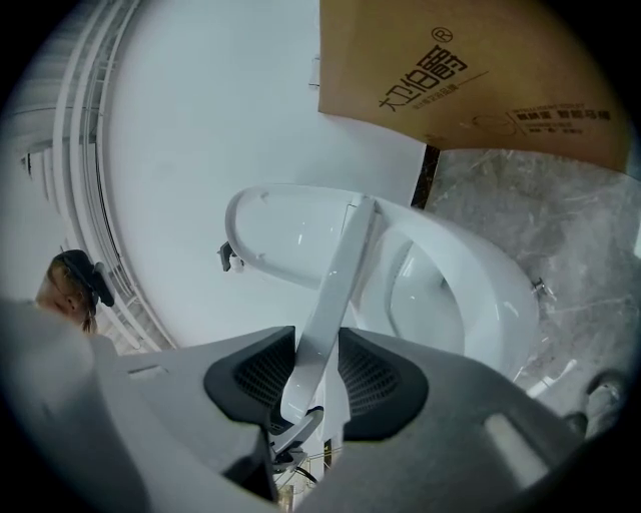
Find the depth of pixel 421,140. Tell me briefly. -> Approximately 0.569m.
What's the distance from my viewpoint to pixel 211,181? Tell me briefly. -> It's 0.683m away.
Say the depth of pixel 382,167. Tell me briefly. -> The depth is 0.659m.
If I'm looking through this camera, how far away is pixel 301,277? Tell me briefly. -> Maybe 0.626m.
Is it pixel 290,248 or pixel 300,191 that's farther from the camera? Tell me briefly. -> Pixel 290,248.
How far into the scene is pixel 235,176, counting from the camera? Tell me briefly. -> Its depth is about 0.679m.
Can you estimate how far pixel 235,176 is from pixel 382,167? Tell me briefly. -> 0.741m
